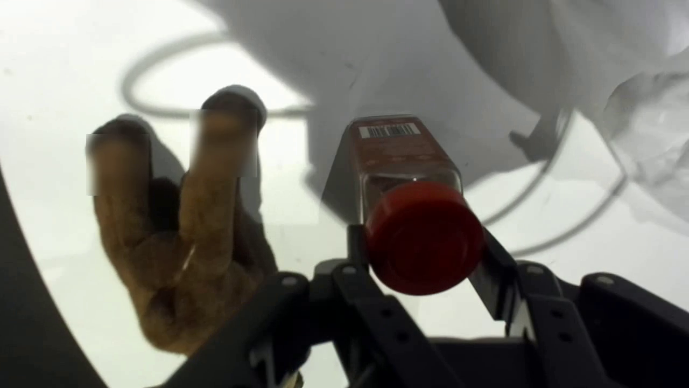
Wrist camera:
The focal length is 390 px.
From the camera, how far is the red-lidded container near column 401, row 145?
7.2 inches
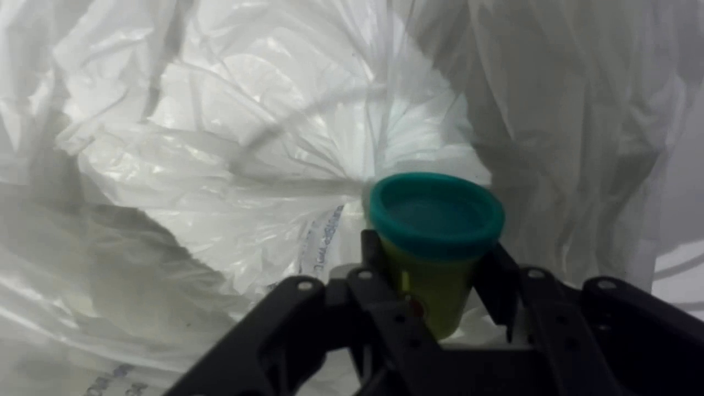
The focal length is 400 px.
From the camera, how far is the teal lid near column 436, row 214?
6.1 inches
